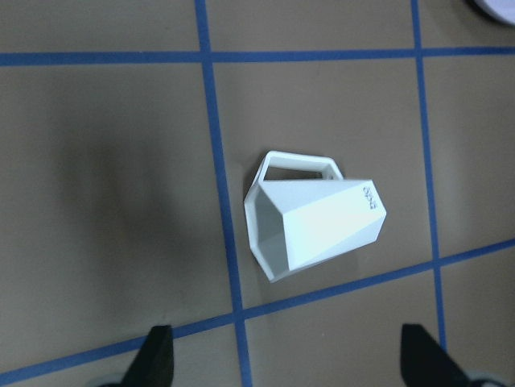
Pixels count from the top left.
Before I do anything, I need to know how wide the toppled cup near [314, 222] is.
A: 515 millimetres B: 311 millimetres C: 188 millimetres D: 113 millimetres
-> D
